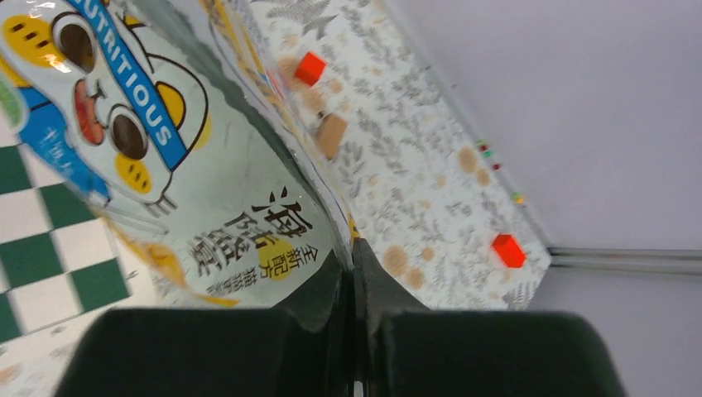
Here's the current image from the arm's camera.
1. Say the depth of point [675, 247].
0.501 m.
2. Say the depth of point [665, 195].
0.457 m.
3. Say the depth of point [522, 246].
0.591 m.
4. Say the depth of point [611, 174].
0.483 m.
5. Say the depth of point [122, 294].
0.314 m.
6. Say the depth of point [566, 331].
0.033 m.
